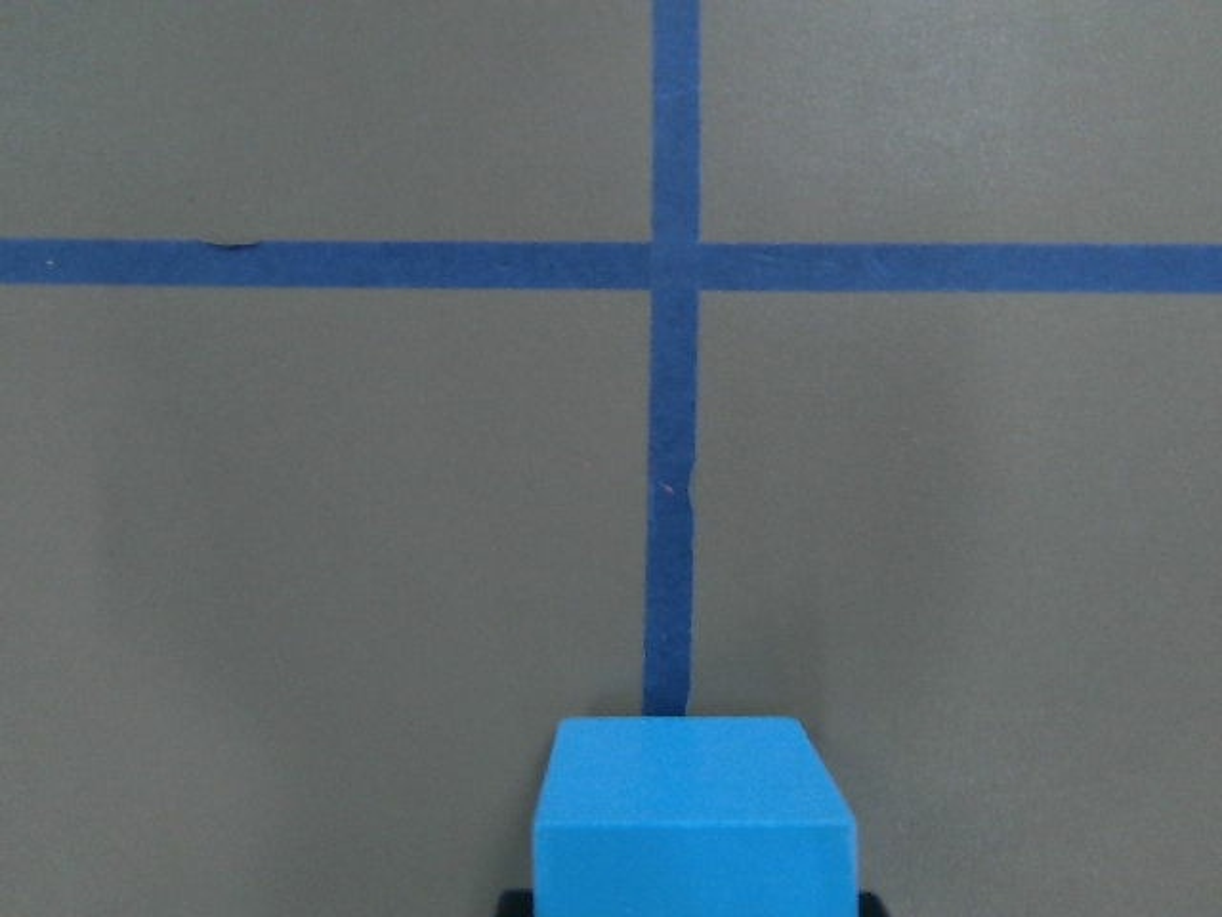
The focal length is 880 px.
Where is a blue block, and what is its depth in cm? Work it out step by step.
Location: (669, 816)
Edge pixels: (535, 817), (852, 817)
Size in pixels = 852 - 535 = 317 px
Physical size ≈ 4.7 cm
Distance from the camera = focal length · physical size / size in pixels = 880 · 4.7 / 317 = 13.0 cm
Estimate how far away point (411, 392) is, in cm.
19.0
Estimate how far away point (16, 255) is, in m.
0.194
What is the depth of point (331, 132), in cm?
19.1
